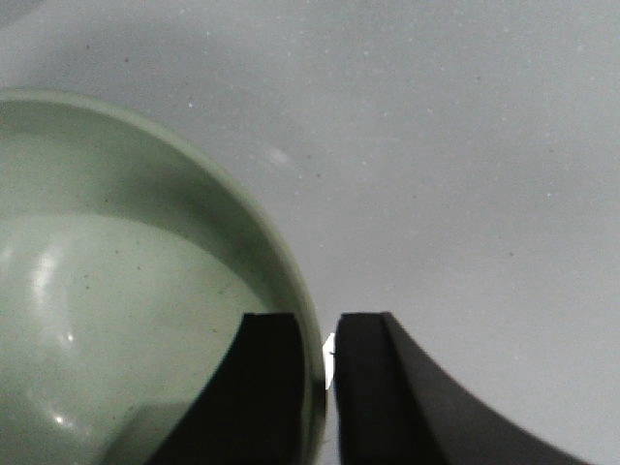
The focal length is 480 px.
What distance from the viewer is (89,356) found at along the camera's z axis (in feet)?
0.52

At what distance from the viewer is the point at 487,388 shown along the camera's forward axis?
165 millimetres

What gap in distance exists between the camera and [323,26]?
0.15 metres

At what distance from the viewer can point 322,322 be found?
167 millimetres

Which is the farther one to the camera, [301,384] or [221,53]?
[221,53]

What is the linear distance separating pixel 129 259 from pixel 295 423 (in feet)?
0.33

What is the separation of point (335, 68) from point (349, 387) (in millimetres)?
106

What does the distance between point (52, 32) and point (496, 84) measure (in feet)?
0.49

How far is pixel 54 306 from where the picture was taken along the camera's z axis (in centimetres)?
15.7

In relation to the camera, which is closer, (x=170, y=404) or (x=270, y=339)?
(x=270, y=339)

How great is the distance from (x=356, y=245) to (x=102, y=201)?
0.272 feet

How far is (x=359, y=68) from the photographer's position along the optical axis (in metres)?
0.16

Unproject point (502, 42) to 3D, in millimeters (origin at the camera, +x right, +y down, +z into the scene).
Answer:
(61, -56, 151)

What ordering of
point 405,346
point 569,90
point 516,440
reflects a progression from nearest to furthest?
point 516,440 → point 405,346 → point 569,90

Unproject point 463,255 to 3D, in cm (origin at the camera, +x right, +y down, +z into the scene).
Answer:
(5.2, 1.1, 16.0)

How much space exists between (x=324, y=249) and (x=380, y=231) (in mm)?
20

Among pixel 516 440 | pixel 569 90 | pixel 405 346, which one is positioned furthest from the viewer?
pixel 569 90

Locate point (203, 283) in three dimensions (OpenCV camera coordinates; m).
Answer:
(-0.034, 0.020, 0.157)

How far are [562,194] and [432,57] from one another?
61 mm

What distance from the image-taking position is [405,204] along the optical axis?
160 millimetres

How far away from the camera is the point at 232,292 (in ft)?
0.51

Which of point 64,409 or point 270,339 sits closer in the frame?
point 270,339

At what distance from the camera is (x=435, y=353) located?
0.17 meters
